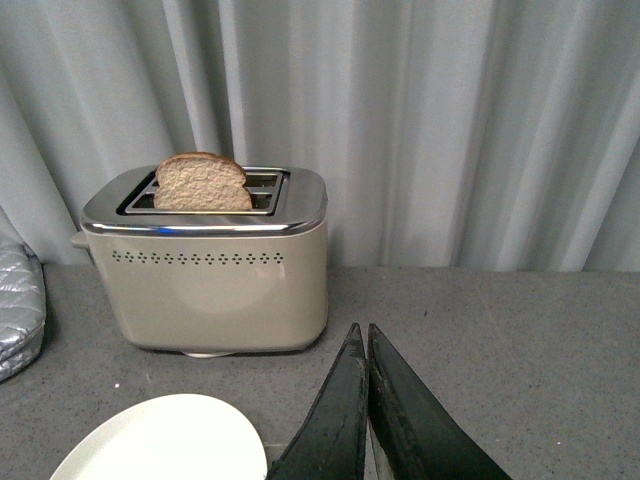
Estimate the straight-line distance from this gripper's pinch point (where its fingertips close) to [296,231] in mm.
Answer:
284

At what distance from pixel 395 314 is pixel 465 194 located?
0.209 m

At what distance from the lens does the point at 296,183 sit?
0.458 meters

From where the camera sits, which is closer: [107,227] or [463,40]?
[107,227]

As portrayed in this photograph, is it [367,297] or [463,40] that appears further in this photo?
[367,297]

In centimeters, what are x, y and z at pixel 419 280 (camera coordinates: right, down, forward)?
(15.1, 5.4, 61.0)

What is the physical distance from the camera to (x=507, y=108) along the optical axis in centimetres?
53.9

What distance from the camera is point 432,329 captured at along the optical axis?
0.514 meters

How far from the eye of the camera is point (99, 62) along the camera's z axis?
47.4 cm

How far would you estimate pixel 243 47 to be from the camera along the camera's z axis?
483mm

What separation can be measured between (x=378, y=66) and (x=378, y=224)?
236mm

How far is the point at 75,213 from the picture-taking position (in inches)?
24.60

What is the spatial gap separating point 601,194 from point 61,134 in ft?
2.547

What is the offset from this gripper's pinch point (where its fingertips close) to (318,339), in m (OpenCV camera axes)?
(-0.010, 0.096, 0.401)

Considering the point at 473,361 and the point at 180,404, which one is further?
the point at 473,361

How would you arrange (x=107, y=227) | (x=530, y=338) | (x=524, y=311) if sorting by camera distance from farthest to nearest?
(x=524, y=311) → (x=530, y=338) → (x=107, y=227)

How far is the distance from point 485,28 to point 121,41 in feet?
1.393

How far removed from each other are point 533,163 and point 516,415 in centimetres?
33.2

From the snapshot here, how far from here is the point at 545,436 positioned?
38.5 centimetres

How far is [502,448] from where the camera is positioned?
375 mm

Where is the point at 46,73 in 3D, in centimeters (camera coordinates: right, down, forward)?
(-36.3, -22.8, 52.3)

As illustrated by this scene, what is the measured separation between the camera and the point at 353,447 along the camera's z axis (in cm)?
6.2

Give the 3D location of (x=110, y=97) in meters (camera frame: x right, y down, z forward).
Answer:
(-0.264, -0.185, 0.496)

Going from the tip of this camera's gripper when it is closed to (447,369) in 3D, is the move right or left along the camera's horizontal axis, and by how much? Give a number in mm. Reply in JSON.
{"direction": "right", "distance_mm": 138}

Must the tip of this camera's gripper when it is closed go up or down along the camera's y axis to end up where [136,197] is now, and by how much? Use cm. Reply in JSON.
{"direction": "up", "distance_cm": 7.4}

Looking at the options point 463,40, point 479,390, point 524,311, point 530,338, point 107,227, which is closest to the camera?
point 107,227

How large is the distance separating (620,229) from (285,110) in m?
0.543
